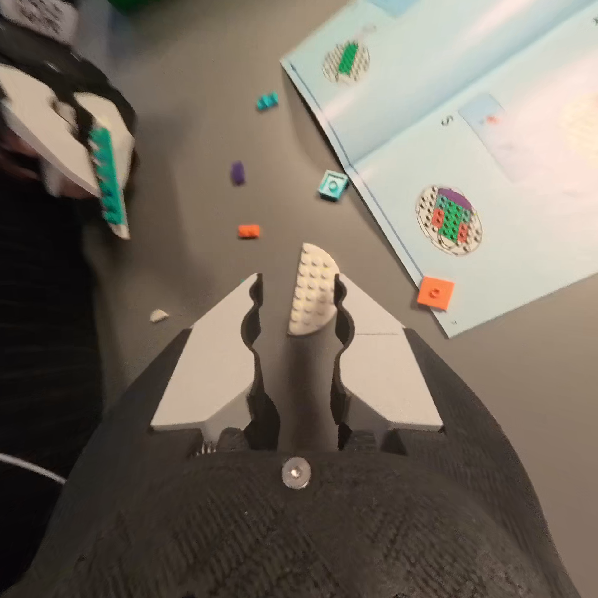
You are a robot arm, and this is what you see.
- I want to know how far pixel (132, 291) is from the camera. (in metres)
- 0.234 m
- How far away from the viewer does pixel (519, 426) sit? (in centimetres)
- 12.9 cm
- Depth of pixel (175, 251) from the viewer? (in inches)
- 8.7 in
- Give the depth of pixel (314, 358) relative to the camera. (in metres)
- 0.169 m
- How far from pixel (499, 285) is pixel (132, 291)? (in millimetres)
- 282 mm
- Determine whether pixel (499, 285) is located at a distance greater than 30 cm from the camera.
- no
